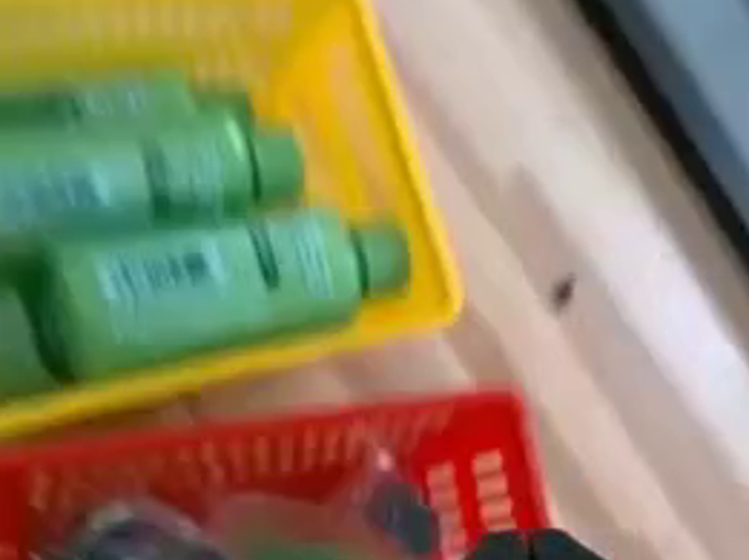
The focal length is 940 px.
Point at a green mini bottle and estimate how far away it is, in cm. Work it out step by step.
Location: (153, 300)
Opposite edges: (169, 232), (194, 350)
Apparent span = sqrt((194 - 169)**2 + (350 - 232)**2) = 121 px
Physical span ~ 3.3 cm
Distance = focal length * physical span / apparent span = 940 * 3.3 / 121 = 25.6 cm
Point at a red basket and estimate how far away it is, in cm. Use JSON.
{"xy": [24, 489], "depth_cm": 23.4}
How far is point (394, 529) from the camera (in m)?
0.292
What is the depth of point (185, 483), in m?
0.262
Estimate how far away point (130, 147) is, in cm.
24.9
